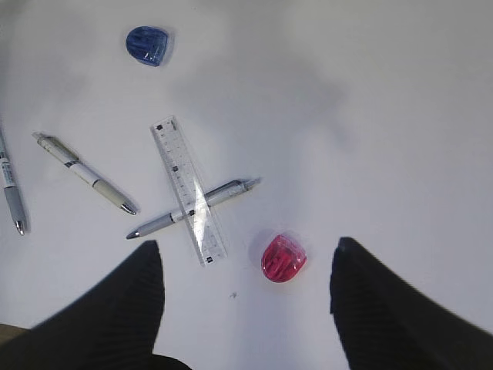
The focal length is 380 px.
1. Depth of the grey pen located at 235,188 from the viewer (millimetres)? Roughly is fine.
381 millimetres
2. Which of the red pencil sharpener located at 285,257 or the blue pencil sharpener located at 146,42 is nearest the gripper's fingertips?
the red pencil sharpener
3. Figure out the distance from the fingertips to the ruler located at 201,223. Give it in millimetres. Roughly is fine.
275 millimetres
